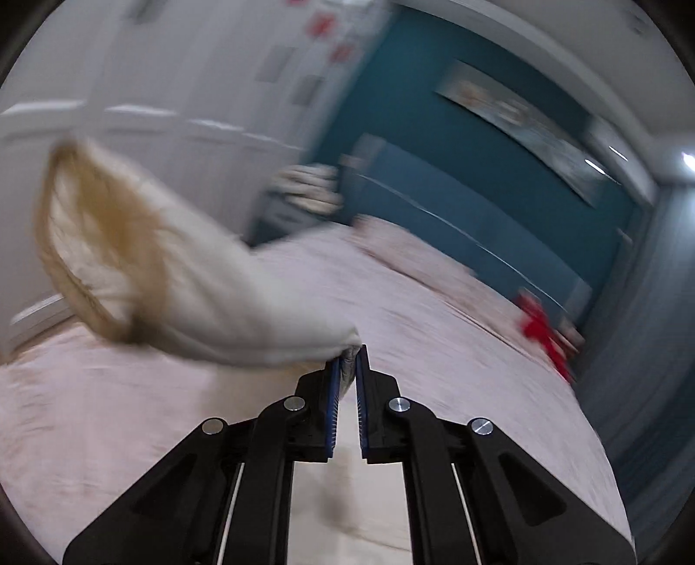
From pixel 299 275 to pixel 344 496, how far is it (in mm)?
594

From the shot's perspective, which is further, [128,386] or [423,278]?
[423,278]

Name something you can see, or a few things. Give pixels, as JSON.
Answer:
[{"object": "cream sleeve", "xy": [183, 278]}]

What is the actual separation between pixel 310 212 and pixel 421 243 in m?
0.688

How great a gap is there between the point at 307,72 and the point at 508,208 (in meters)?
1.522

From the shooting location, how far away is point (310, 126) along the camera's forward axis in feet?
5.267

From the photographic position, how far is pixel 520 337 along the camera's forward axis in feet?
4.042

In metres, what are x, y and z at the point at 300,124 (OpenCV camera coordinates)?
(-0.301, -1.011, 1.477)

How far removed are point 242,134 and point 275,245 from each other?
2.256ft

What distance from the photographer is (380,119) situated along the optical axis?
1595 millimetres

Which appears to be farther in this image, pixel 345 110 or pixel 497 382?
pixel 345 110

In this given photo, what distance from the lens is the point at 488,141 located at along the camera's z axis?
57.80 inches

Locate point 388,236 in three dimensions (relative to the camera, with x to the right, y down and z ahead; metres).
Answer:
(0.206, -0.232, 1.318)

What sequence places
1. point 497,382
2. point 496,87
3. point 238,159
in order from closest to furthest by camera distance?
1. point 497,382
2. point 238,159
3. point 496,87

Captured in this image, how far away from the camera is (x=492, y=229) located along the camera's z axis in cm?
152.1

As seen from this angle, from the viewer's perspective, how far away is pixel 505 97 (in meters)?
1.348

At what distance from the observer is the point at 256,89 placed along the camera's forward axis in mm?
937

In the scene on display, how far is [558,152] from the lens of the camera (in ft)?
4.428
